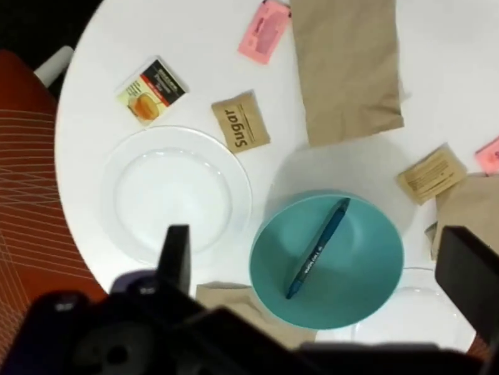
- Packing a shelf left to right in the order shown in the photo, does the tea packet seen at x=151, y=91 go in before or after the sugar packet seen at x=240, y=123?
= before
- If each half of the frame held a separate inventory, which half's inventory, right or left, would contain the teal bowl seen at x=365, y=276?
= right
- Would the teal bowl seen at x=365, y=276 overhang the gripper less than the sugar packet seen at x=240, y=123 does?
= no
